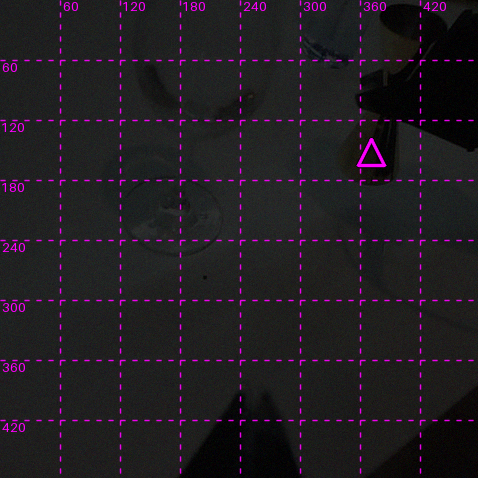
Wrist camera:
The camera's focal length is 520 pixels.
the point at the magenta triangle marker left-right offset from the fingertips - right 59 millimetres
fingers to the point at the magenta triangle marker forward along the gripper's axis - 303 millimetres
